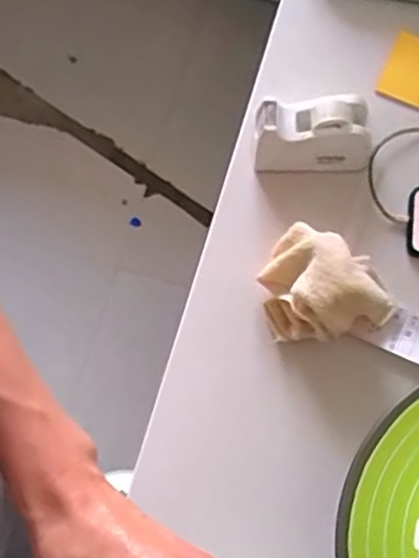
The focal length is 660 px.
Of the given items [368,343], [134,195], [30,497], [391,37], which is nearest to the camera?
[30,497]

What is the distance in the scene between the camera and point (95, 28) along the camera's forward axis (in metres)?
1.725

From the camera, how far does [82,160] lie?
1.583 metres

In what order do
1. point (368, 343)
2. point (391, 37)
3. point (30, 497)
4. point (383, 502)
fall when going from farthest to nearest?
point (391, 37), point (368, 343), point (383, 502), point (30, 497)

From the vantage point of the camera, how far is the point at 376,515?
0.460m

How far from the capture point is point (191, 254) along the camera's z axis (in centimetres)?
148.4

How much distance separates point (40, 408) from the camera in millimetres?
337

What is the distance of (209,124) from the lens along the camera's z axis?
1.648 m

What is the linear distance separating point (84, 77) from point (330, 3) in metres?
1.092

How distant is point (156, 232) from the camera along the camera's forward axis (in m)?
1.521

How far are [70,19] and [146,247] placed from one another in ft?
2.043

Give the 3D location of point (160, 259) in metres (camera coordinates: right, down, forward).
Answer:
(-0.107, -0.034, 1.496)

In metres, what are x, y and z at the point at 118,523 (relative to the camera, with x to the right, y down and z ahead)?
(-0.046, 0.123, 0.317)

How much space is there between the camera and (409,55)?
73.5 centimetres

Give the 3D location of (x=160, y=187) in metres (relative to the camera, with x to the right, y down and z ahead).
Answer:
(-0.111, -0.200, 1.585)

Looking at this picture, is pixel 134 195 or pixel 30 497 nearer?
pixel 30 497

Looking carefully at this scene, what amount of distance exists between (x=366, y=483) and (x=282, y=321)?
197mm

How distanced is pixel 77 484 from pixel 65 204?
129.6cm

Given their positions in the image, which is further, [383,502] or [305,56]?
[305,56]

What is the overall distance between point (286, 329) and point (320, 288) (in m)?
0.061

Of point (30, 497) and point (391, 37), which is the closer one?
point (30, 497)

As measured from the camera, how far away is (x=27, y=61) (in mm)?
1781

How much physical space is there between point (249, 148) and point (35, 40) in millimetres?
1259
